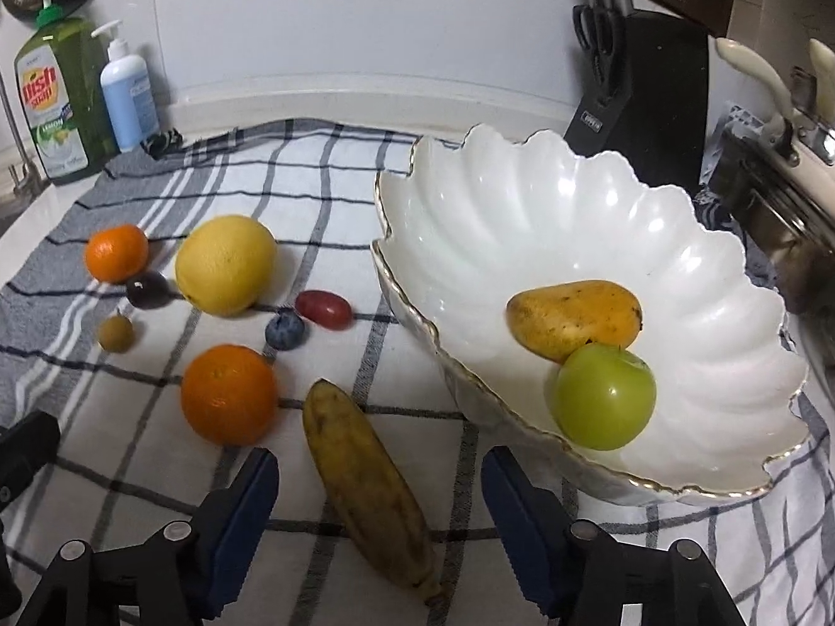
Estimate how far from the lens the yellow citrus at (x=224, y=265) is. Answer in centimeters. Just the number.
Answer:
18.4
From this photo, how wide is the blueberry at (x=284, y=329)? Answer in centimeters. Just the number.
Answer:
2.2
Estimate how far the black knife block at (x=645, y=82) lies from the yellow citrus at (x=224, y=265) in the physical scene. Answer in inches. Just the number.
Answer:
15.3
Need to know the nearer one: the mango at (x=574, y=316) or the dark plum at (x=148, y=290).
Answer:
mango
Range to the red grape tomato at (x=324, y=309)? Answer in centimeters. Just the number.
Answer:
20.5
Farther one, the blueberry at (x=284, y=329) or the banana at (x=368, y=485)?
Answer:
blueberry
